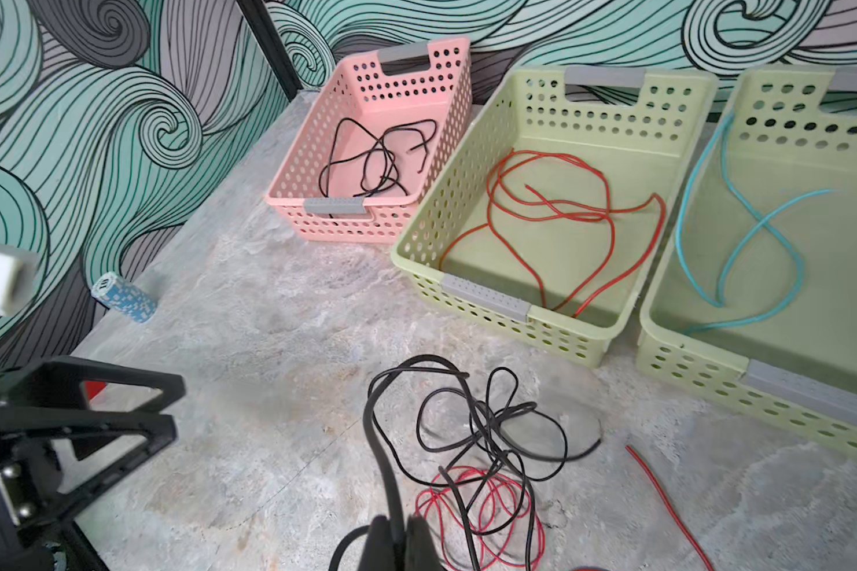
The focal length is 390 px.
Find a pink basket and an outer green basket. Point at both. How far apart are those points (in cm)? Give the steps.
Pink basket: at (378, 98), depth ≈ 63.9 cm
Outer green basket: at (636, 142), depth ≈ 44.5 cm
Difference in the image plane ≈ 33.8 cm
Depth difference = 63.9 - 44.5 = 19.4 cm
Straight-line distance = √(difference in the image plane² + depth difference²) = √(33.8² + 19.4²) = 39.0 cm
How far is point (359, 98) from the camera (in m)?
0.647
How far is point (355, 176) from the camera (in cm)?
58.5
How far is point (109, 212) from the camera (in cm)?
62.7
